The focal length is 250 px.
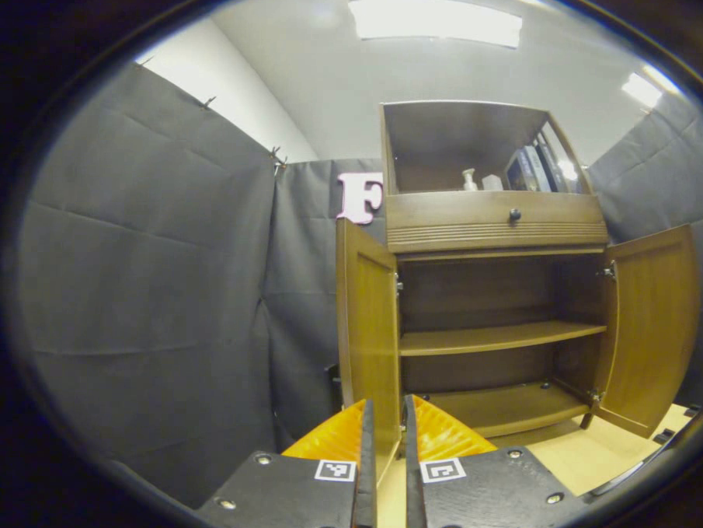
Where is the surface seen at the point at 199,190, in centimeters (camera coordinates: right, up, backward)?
(-26.4, 14.3, -35.1)

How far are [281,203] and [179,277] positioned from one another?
25.0 centimetres

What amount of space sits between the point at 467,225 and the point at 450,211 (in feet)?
0.058

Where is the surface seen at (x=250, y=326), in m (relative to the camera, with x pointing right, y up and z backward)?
(-0.180, -0.120, -0.400)

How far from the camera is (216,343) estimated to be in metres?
0.353

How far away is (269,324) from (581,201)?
1.591 feet

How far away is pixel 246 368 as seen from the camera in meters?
0.383

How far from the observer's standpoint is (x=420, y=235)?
0.581 ft

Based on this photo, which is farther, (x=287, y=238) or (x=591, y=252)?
(x=287, y=238)

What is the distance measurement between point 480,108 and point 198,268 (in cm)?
47.4

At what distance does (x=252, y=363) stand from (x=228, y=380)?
0.061 metres

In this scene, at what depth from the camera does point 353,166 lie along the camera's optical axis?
0.462 m

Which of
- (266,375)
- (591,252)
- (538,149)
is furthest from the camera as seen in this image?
(266,375)

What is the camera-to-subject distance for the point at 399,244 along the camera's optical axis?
0.588 ft

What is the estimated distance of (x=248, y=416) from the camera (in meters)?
0.358

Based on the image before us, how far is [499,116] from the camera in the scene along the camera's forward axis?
0.713 feet

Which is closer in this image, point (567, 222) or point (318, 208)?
point (567, 222)

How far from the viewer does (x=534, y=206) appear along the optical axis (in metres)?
0.157

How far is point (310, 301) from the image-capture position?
40.6cm

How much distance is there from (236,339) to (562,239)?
0.471 m

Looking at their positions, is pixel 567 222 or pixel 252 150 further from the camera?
pixel 252 150

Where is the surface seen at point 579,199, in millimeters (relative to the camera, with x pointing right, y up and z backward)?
(201, 71, -145)

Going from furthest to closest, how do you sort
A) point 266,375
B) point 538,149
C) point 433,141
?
point 266,375, point 433,141, point 538,149
